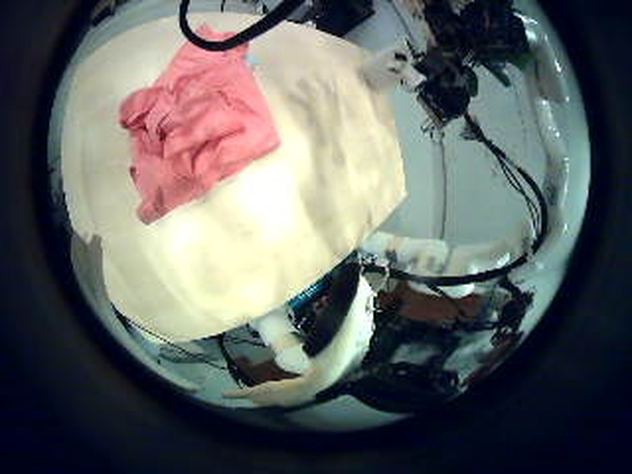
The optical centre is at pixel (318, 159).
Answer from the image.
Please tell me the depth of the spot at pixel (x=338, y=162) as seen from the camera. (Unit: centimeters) roughly 42.7cm
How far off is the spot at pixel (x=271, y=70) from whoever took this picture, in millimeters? roughly 315mm
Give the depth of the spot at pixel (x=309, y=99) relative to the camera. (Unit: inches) roughly 14.8in
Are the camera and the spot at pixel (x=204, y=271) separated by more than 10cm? yes
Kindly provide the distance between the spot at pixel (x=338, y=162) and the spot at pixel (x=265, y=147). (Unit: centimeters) roughly 22.7cm
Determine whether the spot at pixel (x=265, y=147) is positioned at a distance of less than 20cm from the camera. no
